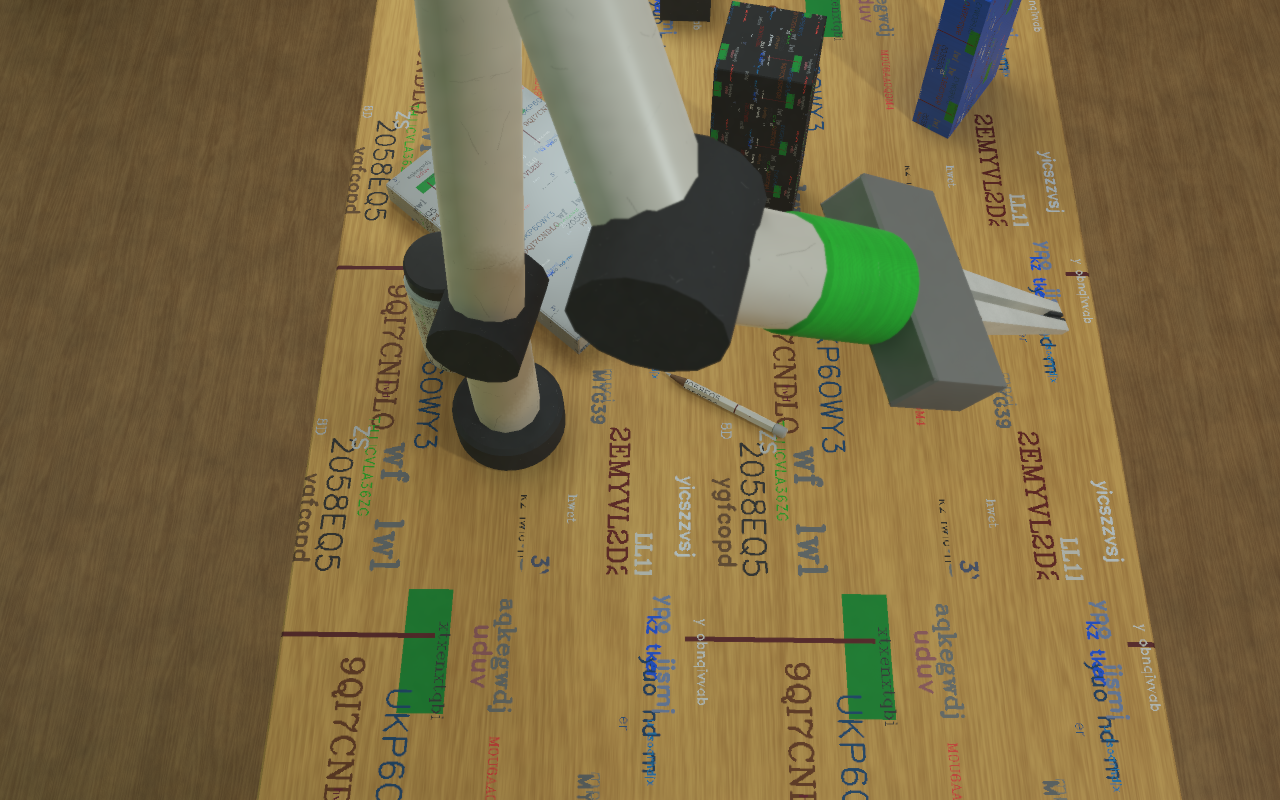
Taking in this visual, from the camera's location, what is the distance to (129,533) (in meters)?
1.796

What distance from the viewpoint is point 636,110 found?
48.5 centimetres

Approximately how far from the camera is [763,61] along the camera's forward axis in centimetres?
95.4

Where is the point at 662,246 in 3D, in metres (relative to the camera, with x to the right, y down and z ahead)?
(0.009, -0.058, 0.486)

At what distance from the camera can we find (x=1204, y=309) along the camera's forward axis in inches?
76.99

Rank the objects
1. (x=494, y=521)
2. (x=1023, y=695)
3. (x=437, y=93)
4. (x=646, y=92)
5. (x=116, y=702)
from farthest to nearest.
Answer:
(x=116, y=702)
(x=494, y=521)
(x=1023, y=695)
(x=437, y=93)
(x=646, y=92)

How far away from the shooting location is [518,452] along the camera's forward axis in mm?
996

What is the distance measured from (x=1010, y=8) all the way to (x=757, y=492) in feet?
1.565

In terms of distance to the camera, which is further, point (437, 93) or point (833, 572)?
point (833, 572)

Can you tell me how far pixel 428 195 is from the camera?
1.123m

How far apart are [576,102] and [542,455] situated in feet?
1.821

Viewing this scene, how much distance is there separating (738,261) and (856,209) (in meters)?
0.147

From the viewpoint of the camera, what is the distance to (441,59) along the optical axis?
63.2 centimetres

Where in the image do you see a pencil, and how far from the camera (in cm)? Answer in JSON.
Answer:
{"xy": [731, 406], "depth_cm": 104.0}

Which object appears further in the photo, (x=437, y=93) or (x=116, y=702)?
(x=116, y=702)

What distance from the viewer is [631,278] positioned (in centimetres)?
47.9

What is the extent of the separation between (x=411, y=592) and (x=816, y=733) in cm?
31.9

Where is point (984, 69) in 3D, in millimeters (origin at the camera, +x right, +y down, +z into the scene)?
(309, -296, 1150)
